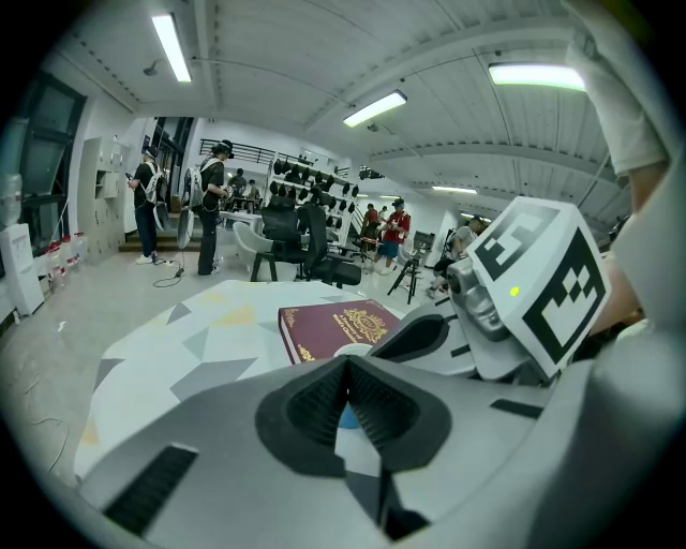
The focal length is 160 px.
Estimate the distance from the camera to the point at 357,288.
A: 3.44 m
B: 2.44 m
B

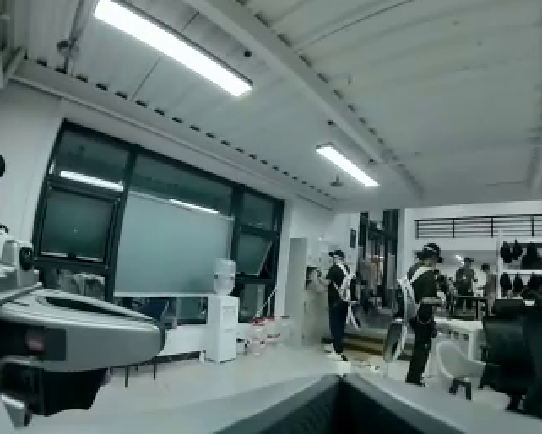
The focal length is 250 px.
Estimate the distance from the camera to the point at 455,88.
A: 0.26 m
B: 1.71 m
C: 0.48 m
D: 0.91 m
B

